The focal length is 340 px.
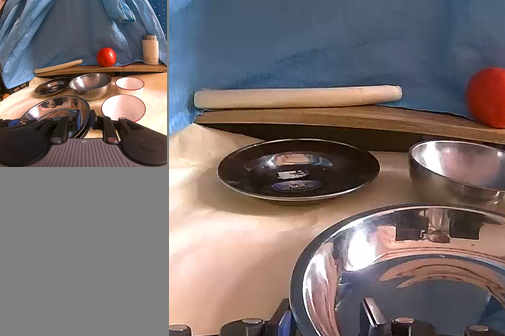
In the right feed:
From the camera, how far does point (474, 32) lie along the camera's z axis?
0.363 metres

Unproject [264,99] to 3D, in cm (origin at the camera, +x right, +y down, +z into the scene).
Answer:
(-8.0, -7.8, 37.0)

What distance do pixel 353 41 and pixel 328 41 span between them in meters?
0.030

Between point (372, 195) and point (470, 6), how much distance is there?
25.5cm

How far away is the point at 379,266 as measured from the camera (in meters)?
0.200

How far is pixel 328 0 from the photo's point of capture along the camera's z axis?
0.374 metres

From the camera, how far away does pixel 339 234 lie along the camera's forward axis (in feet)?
0.631

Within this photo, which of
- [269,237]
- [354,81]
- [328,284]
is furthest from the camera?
[354,81]

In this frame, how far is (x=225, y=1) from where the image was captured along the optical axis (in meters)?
0.344

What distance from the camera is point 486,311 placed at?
17.1cm

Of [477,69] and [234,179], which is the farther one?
[477,69]

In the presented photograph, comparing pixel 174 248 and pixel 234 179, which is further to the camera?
pixel 234 179

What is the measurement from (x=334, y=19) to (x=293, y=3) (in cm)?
5.2

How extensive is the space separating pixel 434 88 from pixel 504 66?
3.74 inches

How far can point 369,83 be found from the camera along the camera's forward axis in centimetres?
41.6

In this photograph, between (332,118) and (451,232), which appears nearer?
(451,232)

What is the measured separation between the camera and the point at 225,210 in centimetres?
28.1

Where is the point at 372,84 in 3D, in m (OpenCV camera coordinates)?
(0.044, -0.105, 0.416)

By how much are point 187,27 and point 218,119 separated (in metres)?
0.117

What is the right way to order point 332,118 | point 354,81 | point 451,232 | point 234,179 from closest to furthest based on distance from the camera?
1. point 451,232
2. point 234,179
3. point 332,118
4. point 354,81

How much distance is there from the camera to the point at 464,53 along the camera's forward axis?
381 mm

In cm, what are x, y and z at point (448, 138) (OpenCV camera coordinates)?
(12.1, -3.4, 35.8)

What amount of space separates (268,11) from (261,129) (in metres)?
0.144
